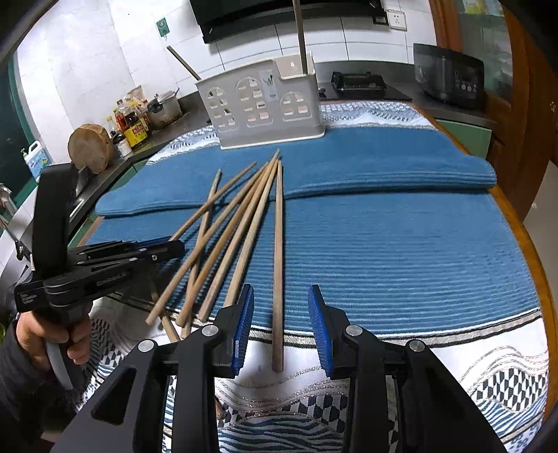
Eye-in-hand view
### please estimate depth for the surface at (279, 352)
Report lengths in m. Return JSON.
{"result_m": 0.127}

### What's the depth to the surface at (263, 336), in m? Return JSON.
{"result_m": 0.139}

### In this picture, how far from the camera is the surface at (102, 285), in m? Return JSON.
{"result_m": 0.111}

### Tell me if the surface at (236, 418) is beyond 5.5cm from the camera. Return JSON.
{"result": true}

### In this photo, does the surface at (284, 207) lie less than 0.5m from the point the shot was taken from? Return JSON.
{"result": true}

